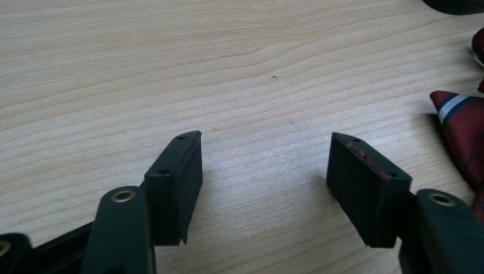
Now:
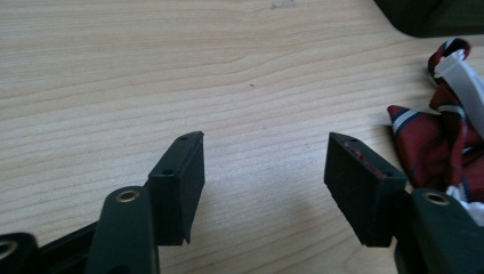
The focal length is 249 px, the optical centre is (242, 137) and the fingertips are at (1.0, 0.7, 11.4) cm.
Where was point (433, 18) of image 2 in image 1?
out of view
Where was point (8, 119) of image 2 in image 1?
[23, 124]
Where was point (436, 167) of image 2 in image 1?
out of view
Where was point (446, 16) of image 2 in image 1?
out of view
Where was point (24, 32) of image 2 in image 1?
[37, 35]
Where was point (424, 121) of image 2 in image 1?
[476, 107]
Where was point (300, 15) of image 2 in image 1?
out of view
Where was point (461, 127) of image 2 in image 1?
out of view
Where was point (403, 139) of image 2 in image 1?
[452, 129]
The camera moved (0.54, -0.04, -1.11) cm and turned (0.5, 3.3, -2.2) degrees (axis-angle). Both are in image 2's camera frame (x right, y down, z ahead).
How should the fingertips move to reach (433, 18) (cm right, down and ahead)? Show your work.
In image 1: out of view, so can't triangulate
Estimated depth ~ 17.5 cm
Right of the camera ~ 13.6 cm
Down from the camera ~ -8.4 cm
Offset = (right, down, depth) - fingertips = (13.6, -8.4, 17.5) - (1.0, 0.7, 11.4) = (12.6, -9.1, 6.1) cm
Between the fingers? no
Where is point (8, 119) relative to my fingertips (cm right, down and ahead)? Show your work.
In image 1: (23, 124)
Lens distortion: small
With the camera's turn undone = (23, 124) rotated by (-0.5, -3.3, 2.2) degrees = (-3, 116)
Disparity in x = -3 - 8 = -11 px
Pixels from centre = -3 - 242 = -245 px
Depth = (focal length * move right - pixels from centre * move ahead) / disparity = (249 * 0.54 - (-245) * (-1.11)) / (-11) = (134.46 - 271.95) / (-11) = -137.49 / (-11) = 12.5 cm
Right of the camera ~ -11.9 cm
Down from the camera ~ -0.9 cm
Offset = (right, down, depth) - fingertips = (-11.9, -0.9, 12.5) - (1.0, 0.7, 11.4) = (-12.9, -1.6, 1.1) cm
Between the fingers? no
